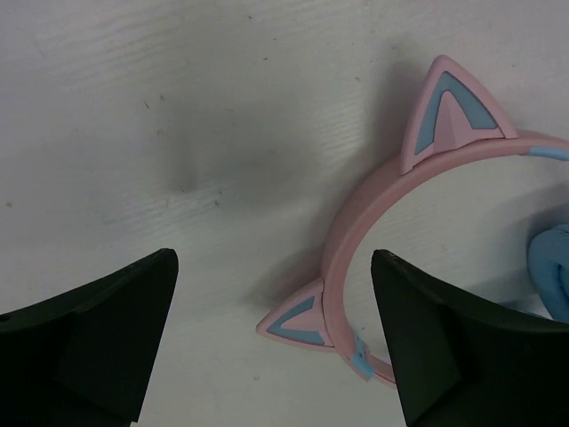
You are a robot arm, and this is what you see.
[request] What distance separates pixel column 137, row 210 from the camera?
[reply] 185 mm
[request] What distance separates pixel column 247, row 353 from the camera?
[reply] 247 mm
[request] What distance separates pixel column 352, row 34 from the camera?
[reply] 160 mm
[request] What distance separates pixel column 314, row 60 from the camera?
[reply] 163 mm
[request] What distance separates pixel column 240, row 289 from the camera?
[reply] 219 mm
